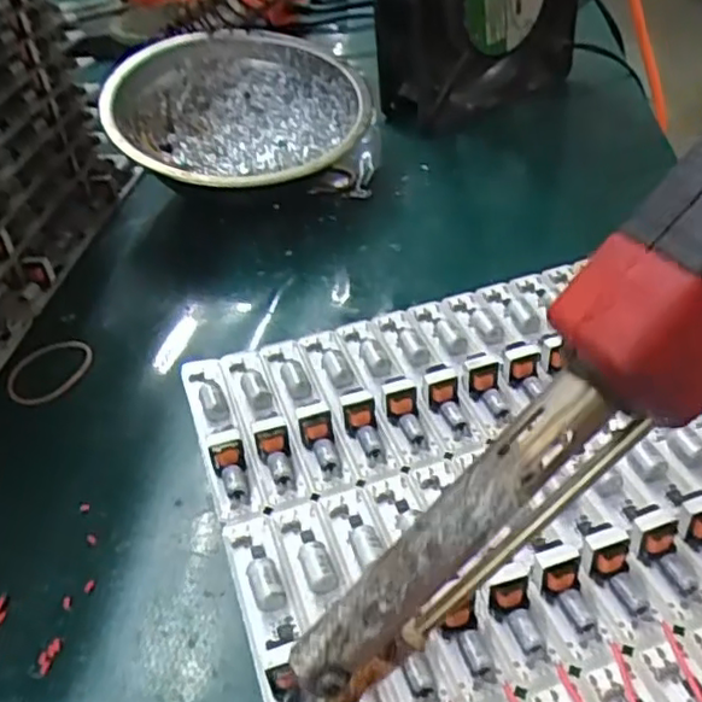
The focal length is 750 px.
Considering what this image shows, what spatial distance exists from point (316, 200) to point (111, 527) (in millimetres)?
206

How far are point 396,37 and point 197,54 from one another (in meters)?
0.114

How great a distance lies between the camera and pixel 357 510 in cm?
22.9

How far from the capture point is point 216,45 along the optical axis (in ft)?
1.411

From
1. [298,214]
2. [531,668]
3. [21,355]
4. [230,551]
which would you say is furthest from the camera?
[298,214]

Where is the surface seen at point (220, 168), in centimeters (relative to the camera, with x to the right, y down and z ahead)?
(-6.8, -9.5, 38.9)

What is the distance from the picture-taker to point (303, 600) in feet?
0.679

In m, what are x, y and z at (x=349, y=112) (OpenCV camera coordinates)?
(-0.001, -0.126, 0.398)

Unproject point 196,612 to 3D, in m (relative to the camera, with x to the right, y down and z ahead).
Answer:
(-0.044, 0.073, 0.211)

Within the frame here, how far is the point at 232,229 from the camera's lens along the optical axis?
373 mm

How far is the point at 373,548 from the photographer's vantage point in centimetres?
21.0

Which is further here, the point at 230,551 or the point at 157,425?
the point at 157,425

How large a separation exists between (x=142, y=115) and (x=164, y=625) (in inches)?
11.26

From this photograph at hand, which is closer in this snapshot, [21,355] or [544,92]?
[21,355]

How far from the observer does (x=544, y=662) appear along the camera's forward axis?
190 millimetres

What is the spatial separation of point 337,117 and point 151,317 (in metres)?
0.161

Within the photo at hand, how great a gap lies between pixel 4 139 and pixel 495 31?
0.848 feet

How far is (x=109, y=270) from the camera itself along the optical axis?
357 millimetres

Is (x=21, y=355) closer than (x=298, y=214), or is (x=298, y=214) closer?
(x=21, y=355)

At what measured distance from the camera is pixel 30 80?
364mm

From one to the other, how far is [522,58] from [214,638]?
0.372 m

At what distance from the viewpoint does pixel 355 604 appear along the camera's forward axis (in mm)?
152

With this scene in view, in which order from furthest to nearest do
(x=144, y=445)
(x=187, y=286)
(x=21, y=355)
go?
(x=187, y=286) > (x=21, y=355) > (x=144, y=445)
